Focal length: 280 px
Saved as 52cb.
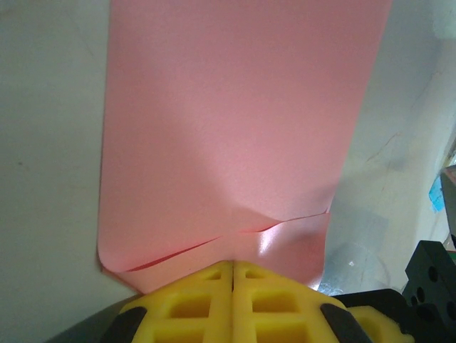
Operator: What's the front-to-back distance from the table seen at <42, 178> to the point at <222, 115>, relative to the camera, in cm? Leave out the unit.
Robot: 2.2
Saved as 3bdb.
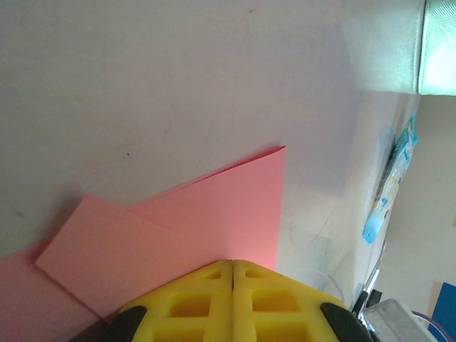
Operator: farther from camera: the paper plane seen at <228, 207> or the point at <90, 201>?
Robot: paper plane seen at <228, 207>
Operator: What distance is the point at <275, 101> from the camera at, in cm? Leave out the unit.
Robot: 9.8
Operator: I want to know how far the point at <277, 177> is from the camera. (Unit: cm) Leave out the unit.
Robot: 11.3
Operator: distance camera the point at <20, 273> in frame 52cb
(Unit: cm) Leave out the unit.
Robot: 5.0
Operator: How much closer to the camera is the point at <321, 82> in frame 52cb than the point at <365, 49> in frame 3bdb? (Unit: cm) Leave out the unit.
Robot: 7.4
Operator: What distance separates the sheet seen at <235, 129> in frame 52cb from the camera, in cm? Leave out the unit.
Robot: 7.5
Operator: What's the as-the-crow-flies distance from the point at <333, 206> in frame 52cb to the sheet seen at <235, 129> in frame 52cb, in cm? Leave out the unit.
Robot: 8.2
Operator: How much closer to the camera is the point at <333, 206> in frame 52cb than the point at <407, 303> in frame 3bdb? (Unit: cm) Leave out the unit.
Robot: 52.0
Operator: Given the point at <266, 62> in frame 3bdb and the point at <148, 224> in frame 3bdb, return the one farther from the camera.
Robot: point at <266, 62> in frame 3bdb
